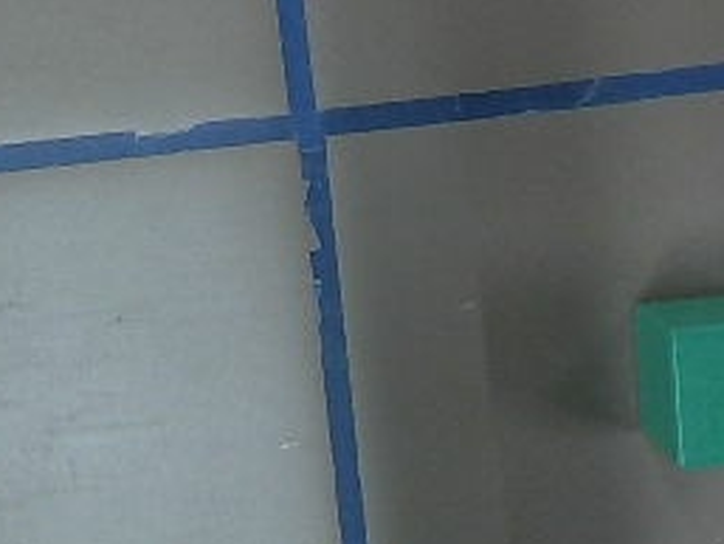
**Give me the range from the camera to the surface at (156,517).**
19.6 inches

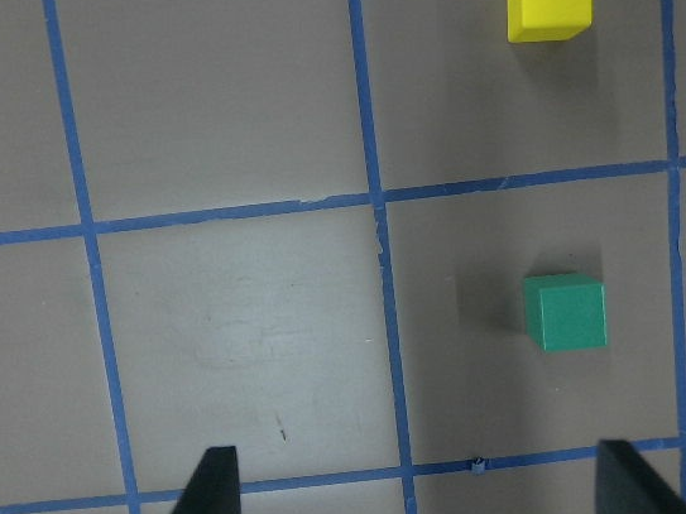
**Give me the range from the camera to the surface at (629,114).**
18.0 inches

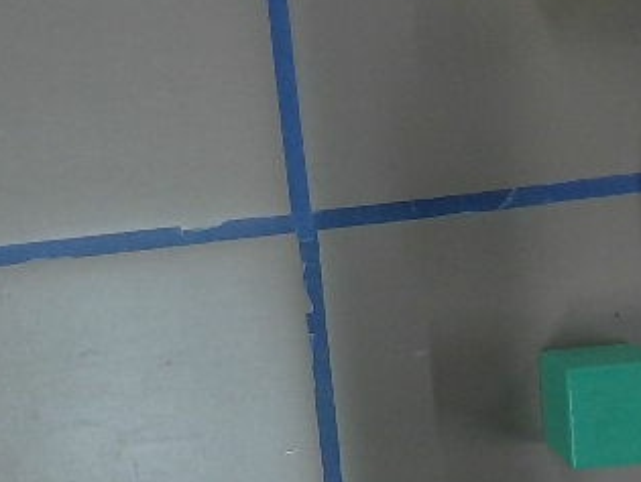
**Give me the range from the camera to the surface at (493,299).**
19.1 inches

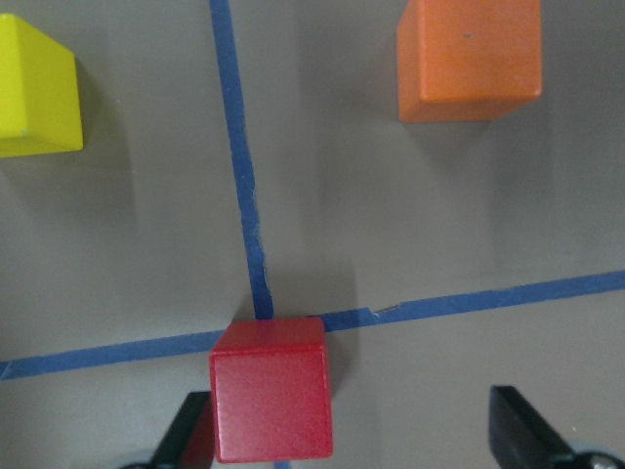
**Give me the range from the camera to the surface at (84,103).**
9.0 inches

